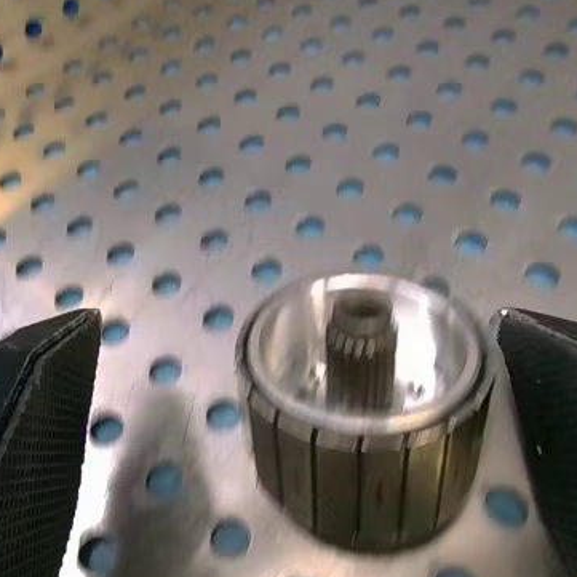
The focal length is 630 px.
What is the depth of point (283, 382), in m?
0.098
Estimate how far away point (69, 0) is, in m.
0.203
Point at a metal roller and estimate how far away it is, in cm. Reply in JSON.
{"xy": [370, 373], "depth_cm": 9.1}
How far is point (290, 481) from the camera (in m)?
0.096
